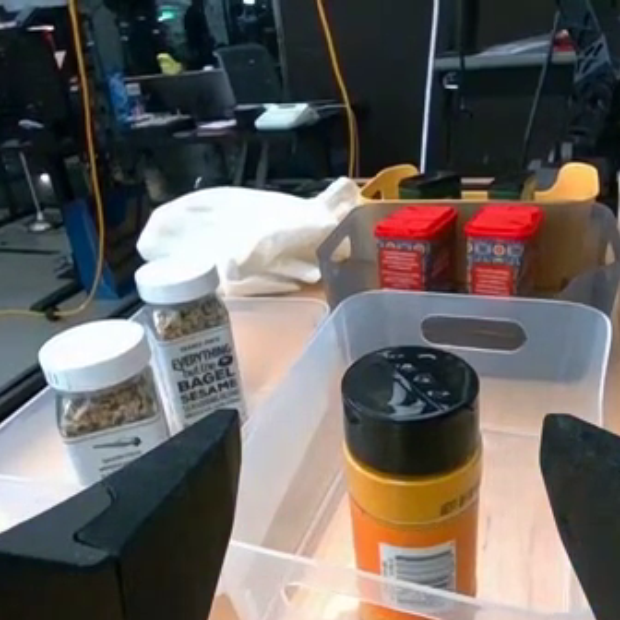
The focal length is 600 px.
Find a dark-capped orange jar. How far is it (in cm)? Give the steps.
Pixel: (410, 482)
Edges: (347, 471), (480, 471)
Size in the image = 480 − 347 = 133 px
Physical size ≈ 4.3 cm
Depth = focal length × physical size / size in the image = 600 × 4.3 / 133 = 19.4 cm
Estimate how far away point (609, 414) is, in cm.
35.1
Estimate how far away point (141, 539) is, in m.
0.066
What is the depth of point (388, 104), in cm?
273.3
